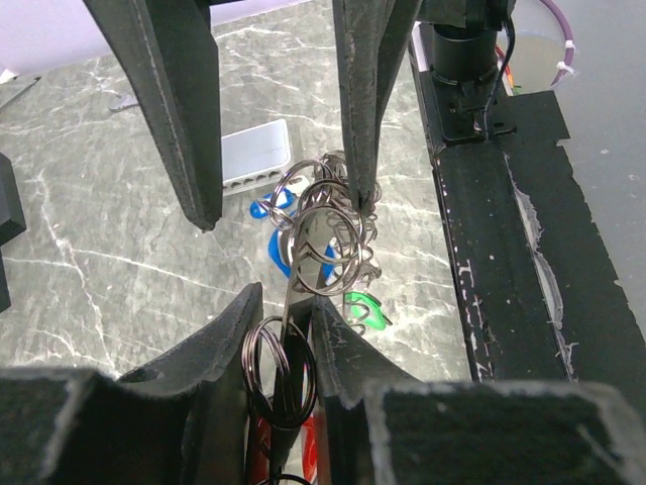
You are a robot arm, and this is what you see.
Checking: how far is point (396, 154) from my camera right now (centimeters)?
Approximately 45.7 cm.
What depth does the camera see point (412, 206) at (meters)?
Approximately 0.421 m.
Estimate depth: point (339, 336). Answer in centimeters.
Approximately 9.8 cm.
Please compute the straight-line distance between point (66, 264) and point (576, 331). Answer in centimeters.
Approximately 51.0 cm.
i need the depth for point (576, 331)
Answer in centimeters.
Approximately 32.9 cm.
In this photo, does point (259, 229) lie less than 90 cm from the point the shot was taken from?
Yep.
